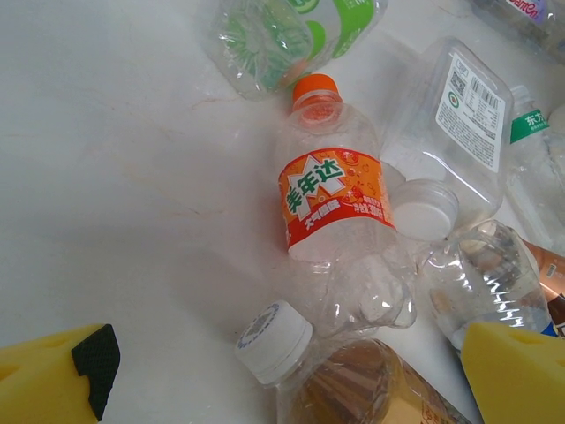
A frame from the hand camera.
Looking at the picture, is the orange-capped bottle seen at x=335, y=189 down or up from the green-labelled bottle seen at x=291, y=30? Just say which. Down
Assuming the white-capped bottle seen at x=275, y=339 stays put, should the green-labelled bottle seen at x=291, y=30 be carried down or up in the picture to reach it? Down
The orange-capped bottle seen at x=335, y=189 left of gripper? No
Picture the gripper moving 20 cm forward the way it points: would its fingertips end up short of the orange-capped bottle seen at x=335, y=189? No
